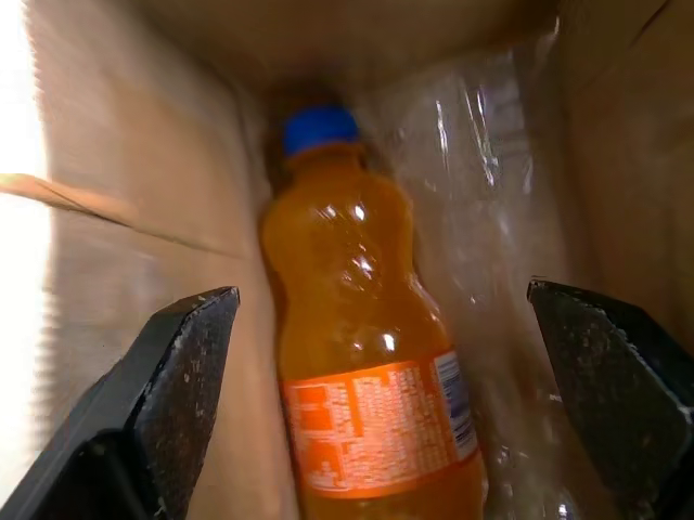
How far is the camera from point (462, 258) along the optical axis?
16.9cm

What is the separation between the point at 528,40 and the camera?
16.1cm

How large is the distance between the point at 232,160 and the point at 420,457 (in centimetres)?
12.2

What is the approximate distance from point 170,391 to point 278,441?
93 millimetres

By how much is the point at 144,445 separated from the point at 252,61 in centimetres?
14.5

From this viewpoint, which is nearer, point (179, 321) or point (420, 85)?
point (179, 321)

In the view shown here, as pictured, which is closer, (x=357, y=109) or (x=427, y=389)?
(x=427, y=389)

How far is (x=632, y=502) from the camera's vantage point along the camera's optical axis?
6.8 cm

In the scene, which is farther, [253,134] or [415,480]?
[253,134]

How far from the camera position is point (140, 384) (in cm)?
6.2

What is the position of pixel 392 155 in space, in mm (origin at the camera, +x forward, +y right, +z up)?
(180, 21, 44)

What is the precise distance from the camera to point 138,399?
0.197 ft

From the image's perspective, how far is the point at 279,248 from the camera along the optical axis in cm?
15.7

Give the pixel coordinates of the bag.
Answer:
[119, 196]

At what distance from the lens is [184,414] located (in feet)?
0.233

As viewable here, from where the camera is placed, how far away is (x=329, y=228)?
0.494ft

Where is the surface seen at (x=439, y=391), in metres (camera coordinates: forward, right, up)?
(0.138, 0.031, -0.043)

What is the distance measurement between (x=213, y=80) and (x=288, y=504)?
15.5 centimetres
